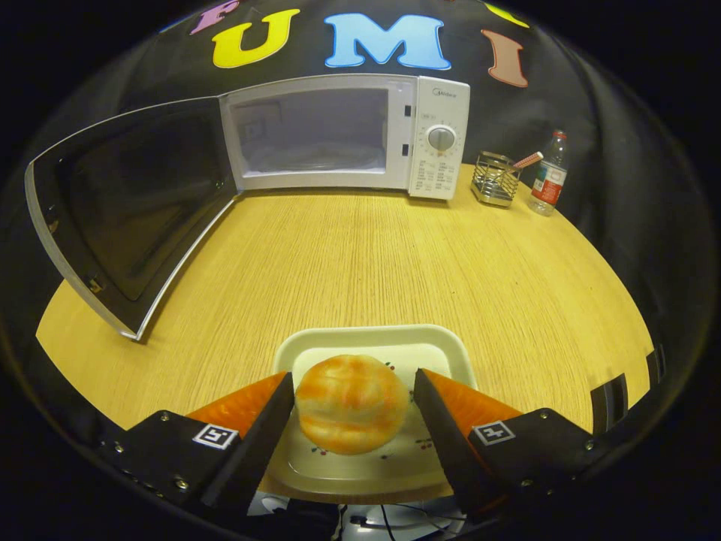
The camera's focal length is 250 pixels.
From the spot at <408, 236>, how far is the microwave at pixel <348, 136>? Looks like 21.4 centimetres.
Which is the more distant of the bottle at pixel <549, 182> and the spot at <378, 427>? My answer is the bottle at pixel <549, 182>.
What's the z-distance of the microwave at pixel <348, 136> from the camera? 34.3 centimetres from the camera.
Is the pale tray at pixel <444, 349> in excess of 10 centimetres from the lens? Yes
Who's closer to the camera, the round bun at pixel <349, 403> or the wooden counter at pixel <378, 264>? The round bun.
Is the spot at <358, 409> set back farther from the camera than the spot at <221, 267>? No
How far from the camera would you say the spot at <426, 360> is? About 18.1 centimetres from the camera.
From this vantage point, how far off is the spot at <408, 236>? About 32.1 centimetres from the camera.
